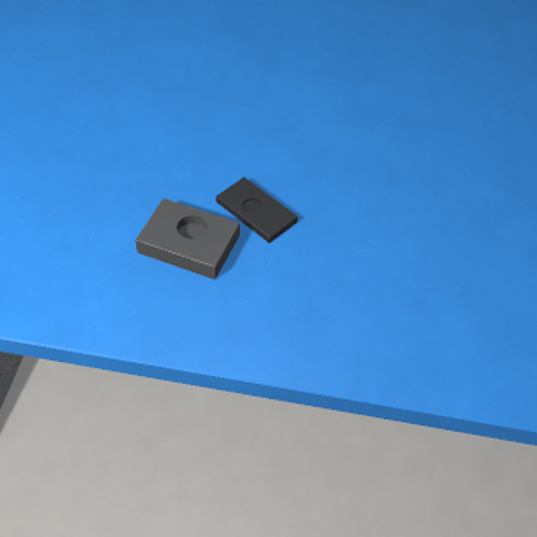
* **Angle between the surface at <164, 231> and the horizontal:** 0°
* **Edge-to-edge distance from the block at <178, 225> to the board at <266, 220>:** 0.016 m
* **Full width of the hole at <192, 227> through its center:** 0.034 m
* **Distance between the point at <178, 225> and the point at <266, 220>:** 0.101 m
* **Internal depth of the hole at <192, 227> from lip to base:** 0.013 m
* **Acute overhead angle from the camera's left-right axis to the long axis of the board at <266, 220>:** 44°
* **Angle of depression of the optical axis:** 52°
